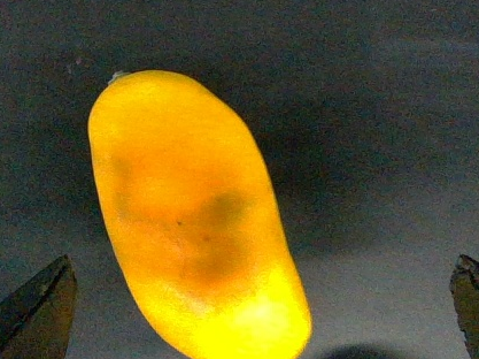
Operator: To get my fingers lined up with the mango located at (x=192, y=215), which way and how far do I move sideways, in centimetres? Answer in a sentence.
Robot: Relative to the jaws, the side-to-side position of the mango located at (x=192, y=215) is 1.5 cm left.
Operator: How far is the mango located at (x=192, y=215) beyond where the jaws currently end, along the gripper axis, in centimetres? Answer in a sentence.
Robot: For the fingertips to be even with the mango located at (x=192, y=215), the arm must advance 4.5 cm.
